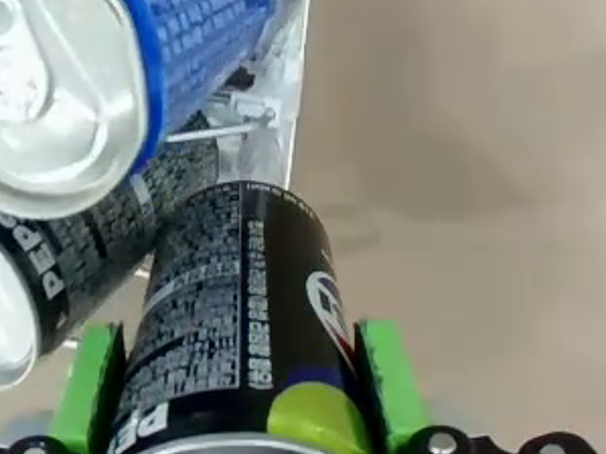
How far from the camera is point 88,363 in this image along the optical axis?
0.14m

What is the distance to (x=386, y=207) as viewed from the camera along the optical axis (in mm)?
275

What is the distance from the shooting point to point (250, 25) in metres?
0.18

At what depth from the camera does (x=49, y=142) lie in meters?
0.12

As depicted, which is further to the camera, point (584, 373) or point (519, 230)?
point (584, 373)

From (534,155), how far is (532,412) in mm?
121

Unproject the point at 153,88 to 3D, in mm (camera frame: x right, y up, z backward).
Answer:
(-25, 23, -120)

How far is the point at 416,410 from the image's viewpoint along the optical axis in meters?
0.12

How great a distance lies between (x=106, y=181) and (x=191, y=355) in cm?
3.4

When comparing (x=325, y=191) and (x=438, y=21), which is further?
(x=325, y=191)

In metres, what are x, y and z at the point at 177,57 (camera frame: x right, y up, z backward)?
(-0.023, 0.030, -0.127)

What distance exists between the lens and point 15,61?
0.384 feet

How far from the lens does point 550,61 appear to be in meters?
0.24

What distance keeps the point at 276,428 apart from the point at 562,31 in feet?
0.60

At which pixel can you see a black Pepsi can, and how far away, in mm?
[221,311], 136 mm

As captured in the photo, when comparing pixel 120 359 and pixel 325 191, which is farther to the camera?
pixel 325 191

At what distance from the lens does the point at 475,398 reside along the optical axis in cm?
30.8

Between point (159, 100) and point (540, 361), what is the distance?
0.23 metres
